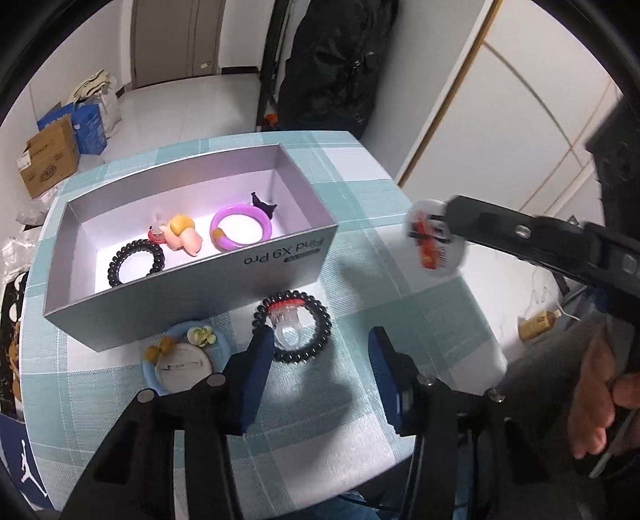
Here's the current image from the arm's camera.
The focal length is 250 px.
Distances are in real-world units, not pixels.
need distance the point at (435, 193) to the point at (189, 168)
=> Approximately 21.7 inches
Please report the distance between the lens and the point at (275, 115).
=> Approximately 39.6 inches
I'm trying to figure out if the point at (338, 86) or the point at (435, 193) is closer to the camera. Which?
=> The point at (338, 86)
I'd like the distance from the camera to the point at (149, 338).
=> Approximately 5.3 inches
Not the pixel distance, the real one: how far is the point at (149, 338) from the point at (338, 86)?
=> Approximately 19.3 inches
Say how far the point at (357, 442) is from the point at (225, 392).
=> Approximately 4.1 inches
